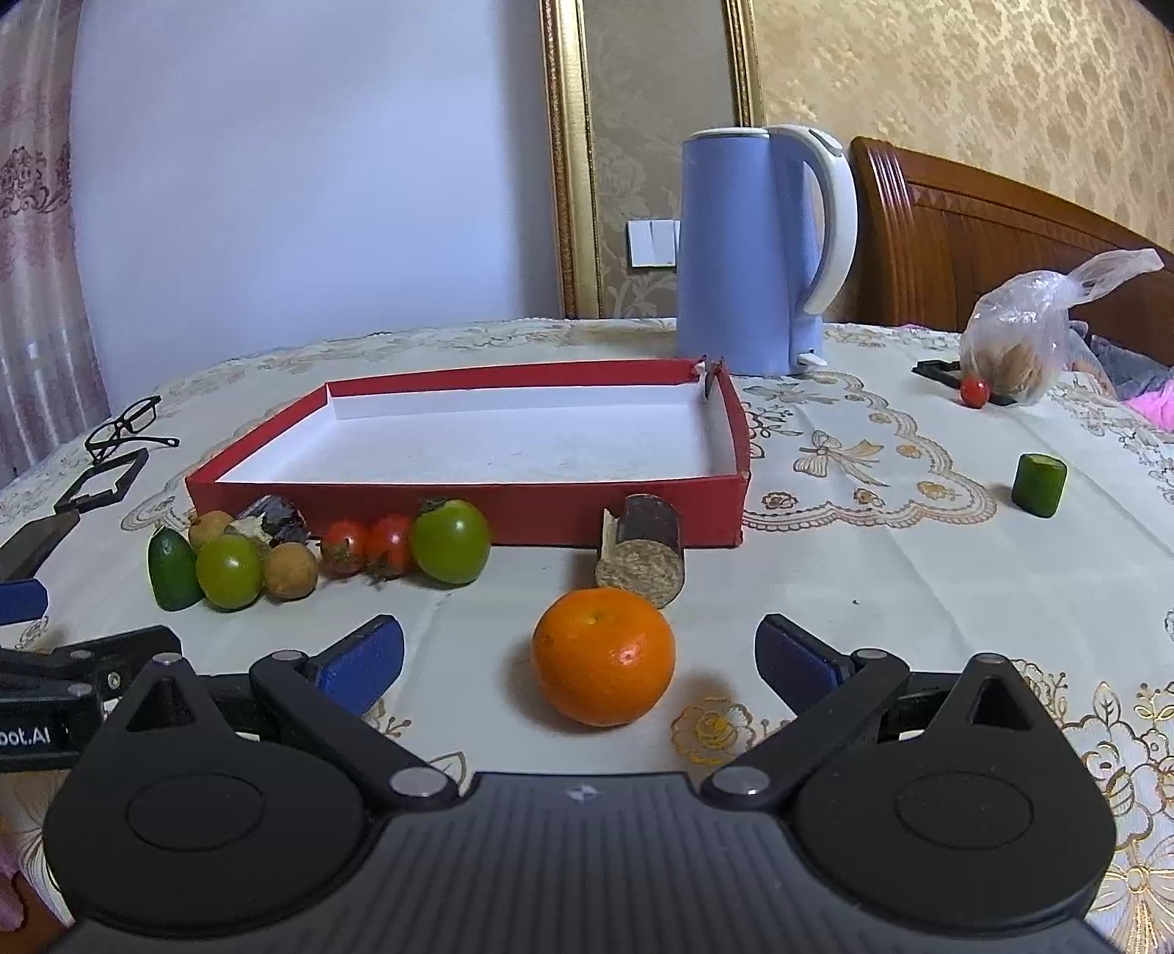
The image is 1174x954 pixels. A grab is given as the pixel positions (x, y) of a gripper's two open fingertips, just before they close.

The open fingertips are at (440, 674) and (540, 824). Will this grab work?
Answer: No

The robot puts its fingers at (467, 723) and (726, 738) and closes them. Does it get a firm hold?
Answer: No

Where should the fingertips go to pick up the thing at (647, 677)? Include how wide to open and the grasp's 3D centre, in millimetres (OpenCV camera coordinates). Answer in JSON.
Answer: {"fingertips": [[492, 660], [725, 689]], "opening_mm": 76, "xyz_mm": [8, 59, 166]}

